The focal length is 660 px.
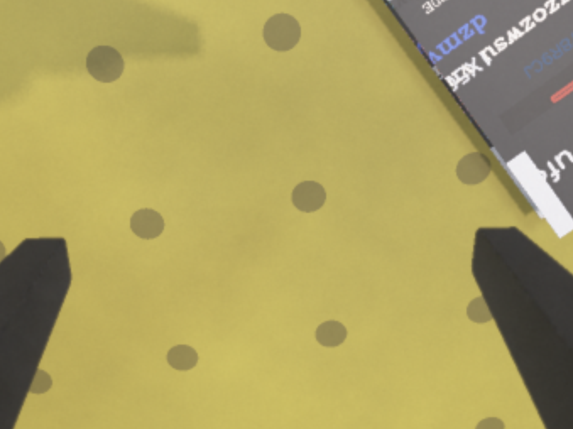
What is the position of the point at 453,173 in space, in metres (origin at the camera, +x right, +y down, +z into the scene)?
(0.054, -0.014, 0.218)

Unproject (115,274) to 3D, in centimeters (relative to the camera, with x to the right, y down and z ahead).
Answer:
(-5.8, 2.0, 22.7)

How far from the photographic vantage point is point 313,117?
207 mm

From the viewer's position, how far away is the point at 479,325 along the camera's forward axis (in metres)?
0.24

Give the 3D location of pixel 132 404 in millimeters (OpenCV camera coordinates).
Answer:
(-57, 70, 250)

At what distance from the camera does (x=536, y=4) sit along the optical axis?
7.15 inches

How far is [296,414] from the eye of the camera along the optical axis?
0.26m

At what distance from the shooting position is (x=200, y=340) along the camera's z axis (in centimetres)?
24.0

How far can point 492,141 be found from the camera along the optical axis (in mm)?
198

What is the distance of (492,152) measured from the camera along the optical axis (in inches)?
8.49

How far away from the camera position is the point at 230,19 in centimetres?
19.3

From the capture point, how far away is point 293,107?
0.21 metres
